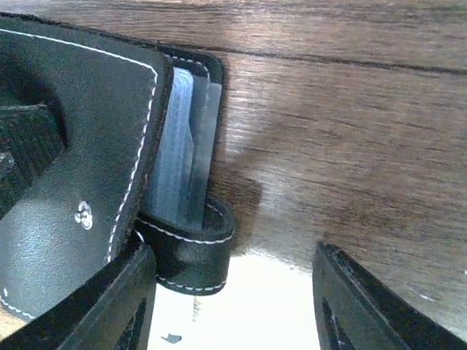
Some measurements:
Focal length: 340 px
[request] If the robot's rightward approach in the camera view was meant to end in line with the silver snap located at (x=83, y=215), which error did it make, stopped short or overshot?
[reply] overshot
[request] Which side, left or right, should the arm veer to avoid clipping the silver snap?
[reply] right
